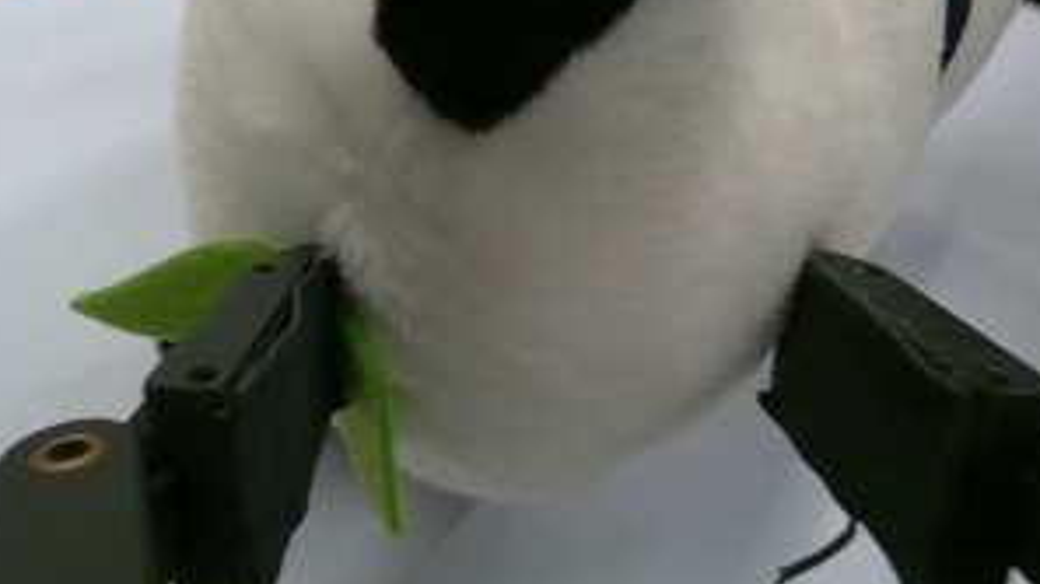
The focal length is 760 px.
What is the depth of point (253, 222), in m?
0.105
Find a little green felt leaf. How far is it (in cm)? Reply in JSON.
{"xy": [152, 305], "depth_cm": 11.7}
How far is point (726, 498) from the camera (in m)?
0.168
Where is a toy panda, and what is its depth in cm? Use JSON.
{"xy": [579, 64], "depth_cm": 9.1}
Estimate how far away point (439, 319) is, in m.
0.109
